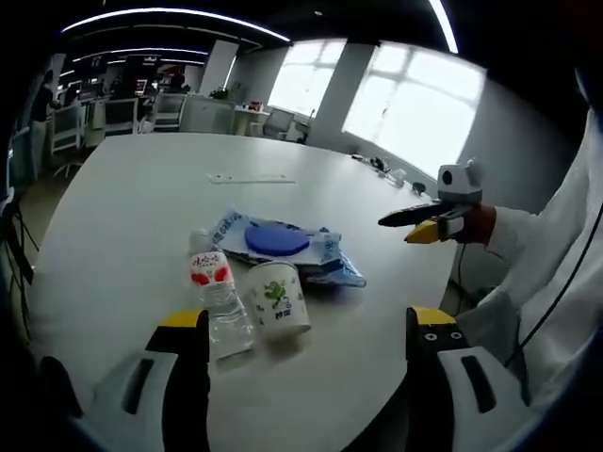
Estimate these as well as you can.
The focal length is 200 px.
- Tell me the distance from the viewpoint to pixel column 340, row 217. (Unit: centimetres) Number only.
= 55.7
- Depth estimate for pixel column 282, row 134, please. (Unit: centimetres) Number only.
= 285.9
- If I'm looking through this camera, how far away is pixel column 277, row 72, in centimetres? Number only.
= 363.7
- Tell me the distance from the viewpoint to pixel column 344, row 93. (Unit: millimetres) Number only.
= 2636
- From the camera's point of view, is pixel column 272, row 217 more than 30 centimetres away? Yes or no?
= yes
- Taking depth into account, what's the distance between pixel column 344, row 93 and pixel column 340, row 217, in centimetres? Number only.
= 296.1
